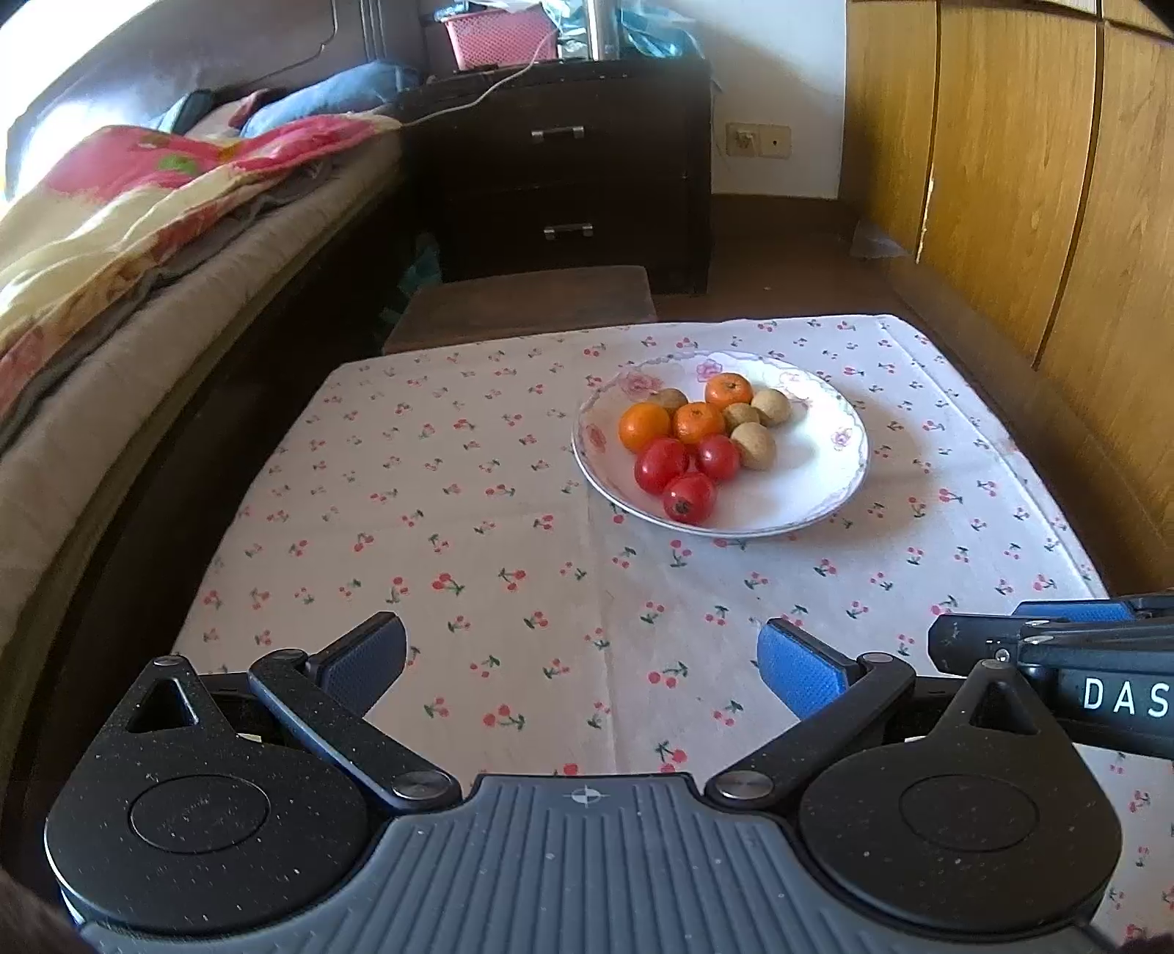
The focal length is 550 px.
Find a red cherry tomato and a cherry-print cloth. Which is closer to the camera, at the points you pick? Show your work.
Red cherry tomato: at (719, 459), depth ≈ 32.3 cm
Cherry-print cloth: at (577, 637), depth ≈ 27.5 cm
Compare the depths: 27.5 < 32.3
Answer: cherry-print cloth
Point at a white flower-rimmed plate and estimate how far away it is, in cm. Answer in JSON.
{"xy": [821, 465], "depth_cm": 33.2}
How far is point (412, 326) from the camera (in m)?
0.556
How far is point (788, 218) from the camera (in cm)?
128.7
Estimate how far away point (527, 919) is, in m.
0.040
